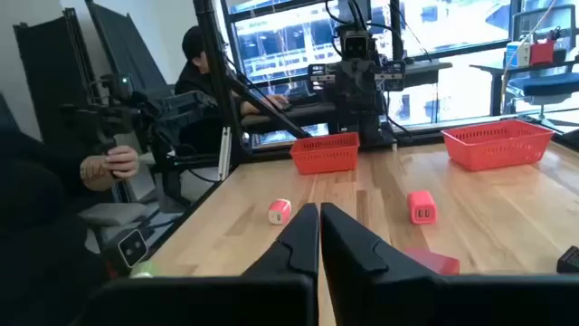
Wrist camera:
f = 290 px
Side of the red charger near (421, 202) with respect to the end effector: left or right? Answer in a sentence. -> For alignment with the red charger near (421, 202), the direction of travel is right.
Forward gap along the approach axis between gripper tips and the red charger near (421, 202)? Answer in a sentence. -> The fingertips would draw level with the red charger near (421, 202) after a forward move of 27.0 cm.
